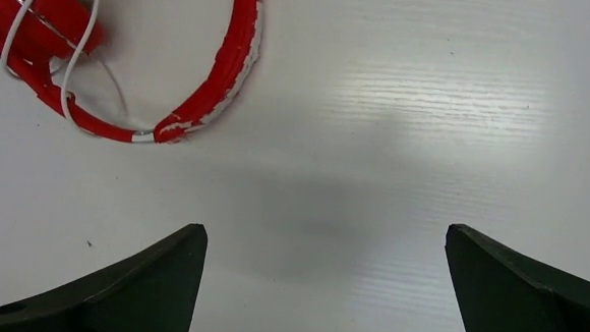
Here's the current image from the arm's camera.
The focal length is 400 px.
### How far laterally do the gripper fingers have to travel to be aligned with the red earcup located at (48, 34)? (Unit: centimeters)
17.0 centimeters to the left

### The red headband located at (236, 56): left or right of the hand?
Left

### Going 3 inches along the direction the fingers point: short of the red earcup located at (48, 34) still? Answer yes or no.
Yes

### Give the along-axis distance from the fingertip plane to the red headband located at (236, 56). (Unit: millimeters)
142 millimeters

